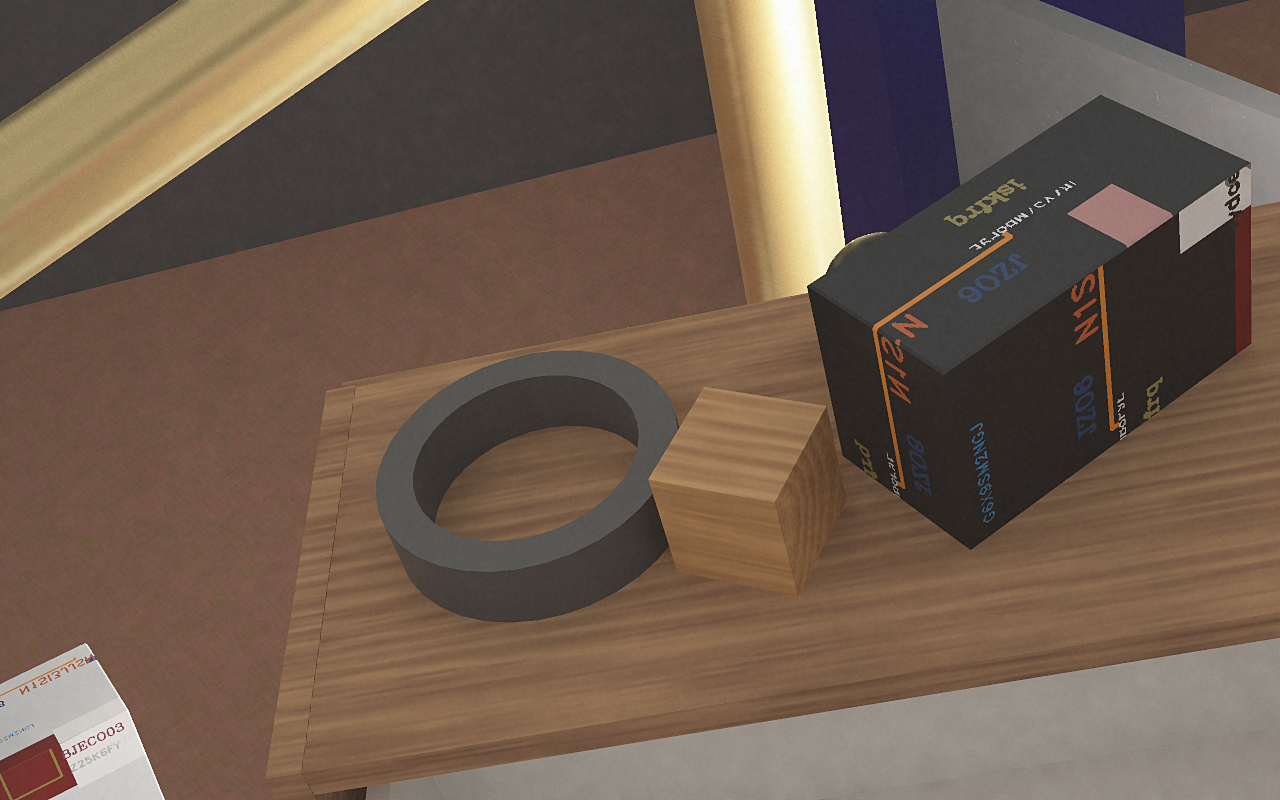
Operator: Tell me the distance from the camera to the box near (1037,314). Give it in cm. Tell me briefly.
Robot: About 51.2 centimeters.
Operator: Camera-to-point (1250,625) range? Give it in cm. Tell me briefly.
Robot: 50.9 centimeters.
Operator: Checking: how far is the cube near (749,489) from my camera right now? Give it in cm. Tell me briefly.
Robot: Approximately 52.9 centimeters.
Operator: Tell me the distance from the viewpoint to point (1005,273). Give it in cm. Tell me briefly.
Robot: Looks like 52.5 centimeters.
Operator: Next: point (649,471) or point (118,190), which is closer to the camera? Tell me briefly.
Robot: Point (649,471) is closest.
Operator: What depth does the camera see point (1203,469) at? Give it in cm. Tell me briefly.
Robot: Point (1203,469) sits about 55.1 centimeters away.
